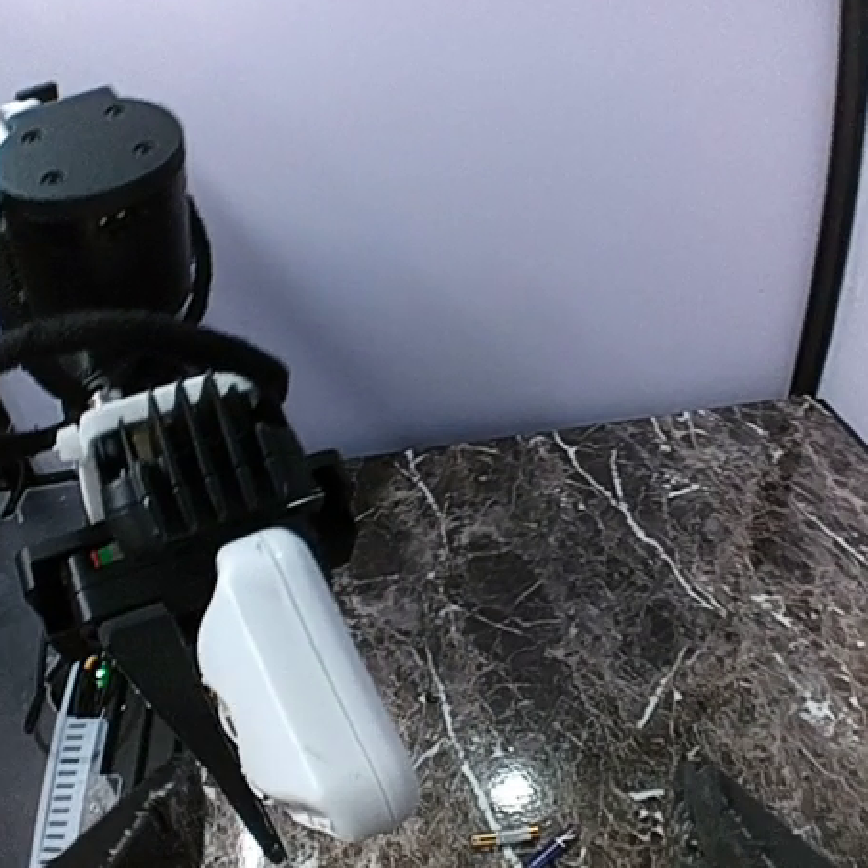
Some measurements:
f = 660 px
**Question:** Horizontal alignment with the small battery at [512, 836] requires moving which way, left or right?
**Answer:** right

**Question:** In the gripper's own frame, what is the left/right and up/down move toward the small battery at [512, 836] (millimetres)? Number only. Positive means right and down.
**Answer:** [49, 282]

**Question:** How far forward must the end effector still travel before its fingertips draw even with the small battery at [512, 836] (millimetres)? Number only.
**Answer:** 164

